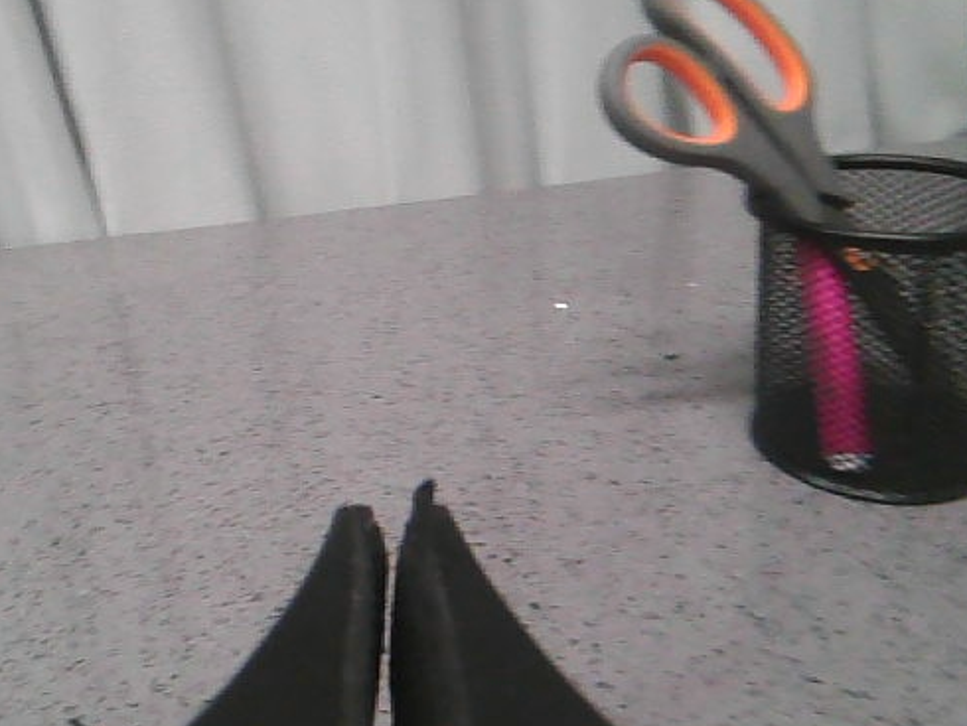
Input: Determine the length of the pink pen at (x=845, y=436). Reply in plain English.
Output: Measured end to end, the pink pen at (x=845, y=436) is approximately 77 millimeters.
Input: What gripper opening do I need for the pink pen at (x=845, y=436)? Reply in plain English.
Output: Side to side, the width of the pink pen at (x=845, y=436) is about 16 millimeters.
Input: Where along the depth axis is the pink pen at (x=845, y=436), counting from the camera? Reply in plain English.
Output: The pink pen at (x=845, y=436) lies at roughly 326 millimeters from the camera.
